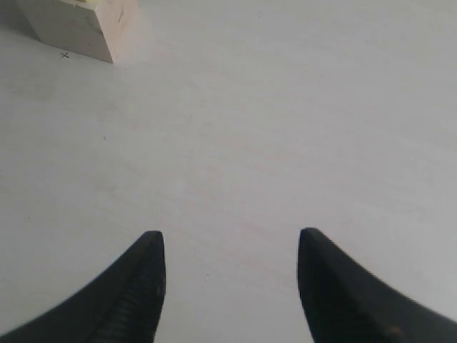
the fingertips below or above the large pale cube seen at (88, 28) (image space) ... below
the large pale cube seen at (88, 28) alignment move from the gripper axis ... 13 centimeters to the left; 7 centimeters up
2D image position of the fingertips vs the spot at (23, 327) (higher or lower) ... higher
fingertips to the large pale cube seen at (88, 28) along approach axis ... 25 centimeters
